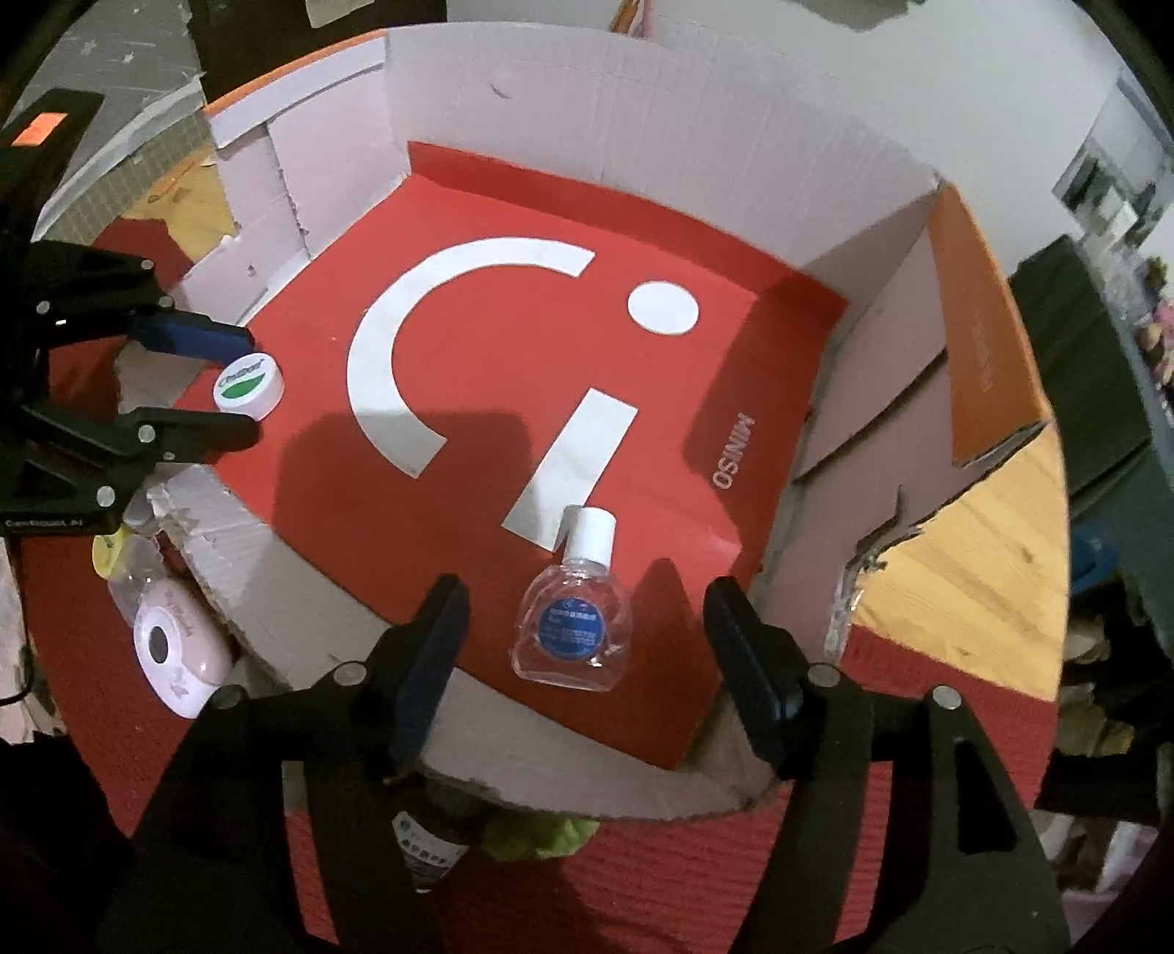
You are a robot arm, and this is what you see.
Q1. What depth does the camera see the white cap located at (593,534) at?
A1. 14.8 cm

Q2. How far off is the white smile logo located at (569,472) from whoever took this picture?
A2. 16.9 cm

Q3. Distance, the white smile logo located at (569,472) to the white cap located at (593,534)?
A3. 3.0 cm

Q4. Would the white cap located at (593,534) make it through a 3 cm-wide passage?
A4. Yes

